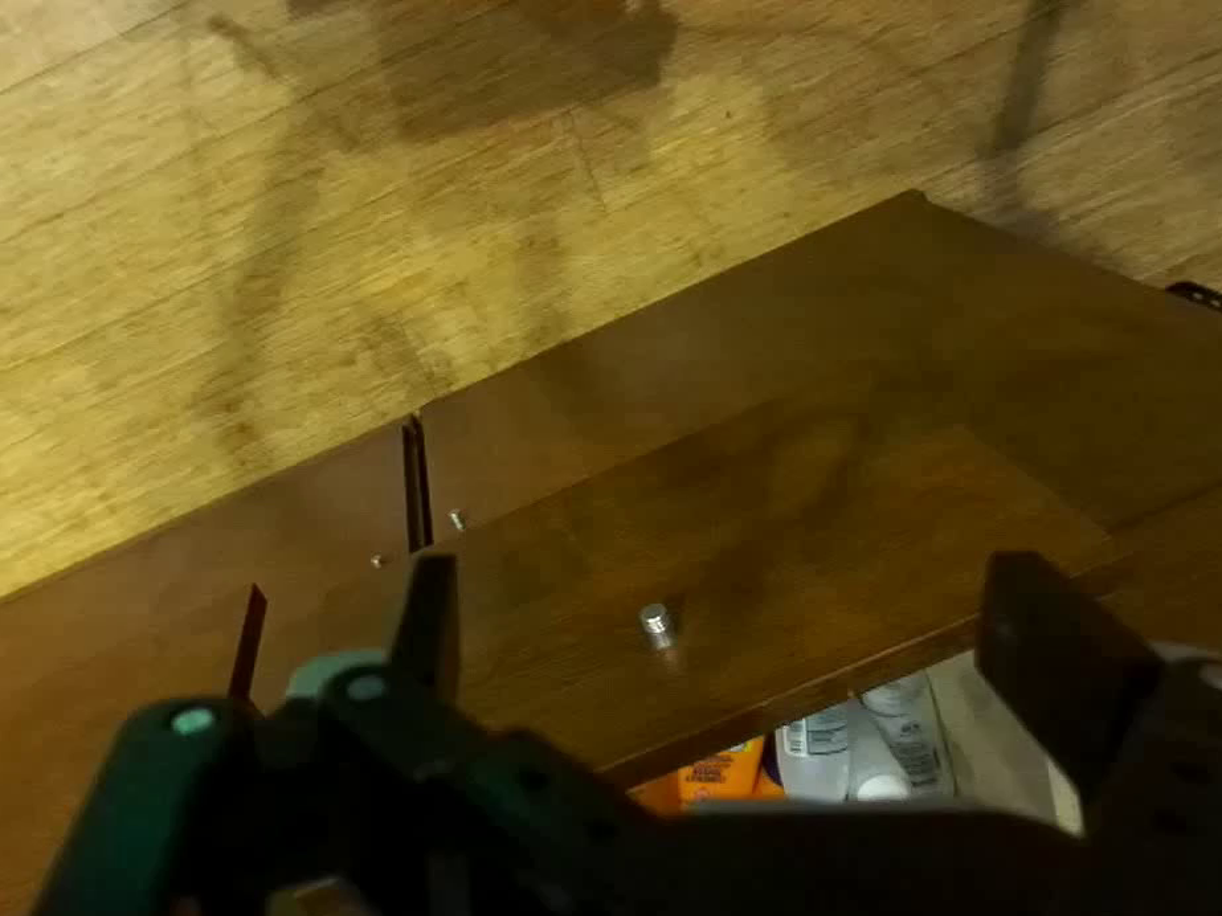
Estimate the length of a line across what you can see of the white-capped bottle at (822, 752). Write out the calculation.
Real span ≈ 3.8 cm
Opposite edges: (776, 752), (847, 752)
Span in the image = 847 - 776 = 71 px
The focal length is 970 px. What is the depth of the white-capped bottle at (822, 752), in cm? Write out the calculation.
Depth = focal length * real span / span in the image = 970 * 3.8 / 71 = 51.9 cm
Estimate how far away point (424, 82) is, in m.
1.120
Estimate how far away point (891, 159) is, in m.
1.241
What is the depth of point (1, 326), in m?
1.176
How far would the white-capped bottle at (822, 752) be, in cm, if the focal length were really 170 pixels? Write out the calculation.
Depth = focal length * real span / span in the image = 170 * 3.8 / 71 = 9.1 cm
